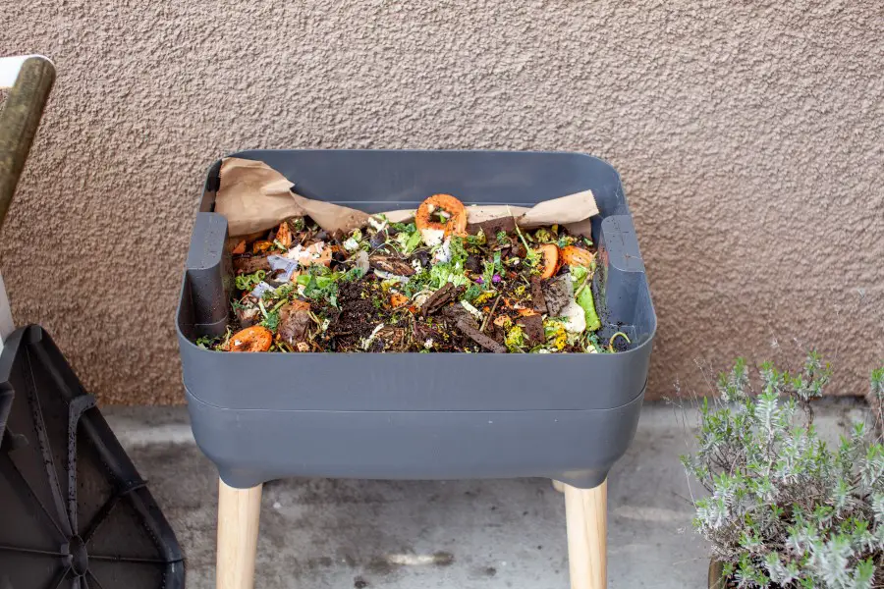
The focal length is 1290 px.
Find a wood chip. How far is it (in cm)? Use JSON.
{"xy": [479, 336], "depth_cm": 160.6}
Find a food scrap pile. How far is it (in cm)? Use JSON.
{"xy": [414, 289], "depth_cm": 171.0}
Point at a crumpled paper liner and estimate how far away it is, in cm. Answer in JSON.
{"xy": [280, 201], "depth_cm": 179.4}
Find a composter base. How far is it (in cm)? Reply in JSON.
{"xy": [414, 445], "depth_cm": 156.1}
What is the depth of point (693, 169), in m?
1.974
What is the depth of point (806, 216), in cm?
202.2
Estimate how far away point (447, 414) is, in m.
1.536
